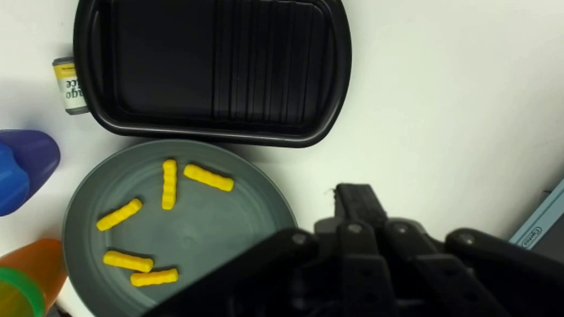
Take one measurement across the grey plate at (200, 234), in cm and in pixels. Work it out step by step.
Physical size ≈ 23.6 cm
Opposite edges: (71, 282), (246, 161)
Size in pixels = sqrt((246 - 71)^2 + (282 - 161)^2) = 213 px
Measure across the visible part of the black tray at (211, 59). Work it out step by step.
Physical size ≈ 26.1 cm
Opposite edges: (73, 46), (350, 67)
Size in pixels = sqrt((350 - 73)^2 + (67 - 46)^2) = 278 px
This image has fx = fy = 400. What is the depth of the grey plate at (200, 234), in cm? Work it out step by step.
Depth = focal length * physical size / size in pixels = 400 * 23.6 / 213 = 44.3 cm
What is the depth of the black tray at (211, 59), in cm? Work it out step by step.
Depth = focal length * physical size / size in pixels = 400 * 26.1 / 278 = 37.6 cm
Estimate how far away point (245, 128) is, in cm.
40.6
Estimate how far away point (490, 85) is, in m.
0.410
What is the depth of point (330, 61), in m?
0.393
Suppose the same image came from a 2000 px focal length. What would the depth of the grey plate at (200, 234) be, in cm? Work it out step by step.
Depth = focal length * physical size / size in pixels = 2000 * 23.6 / 213 = 221.6 cm
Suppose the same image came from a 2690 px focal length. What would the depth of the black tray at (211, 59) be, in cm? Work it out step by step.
Depth = focal length * physical size / size in pixels = 2690 * 26.1 / 278 = 252.6 cm
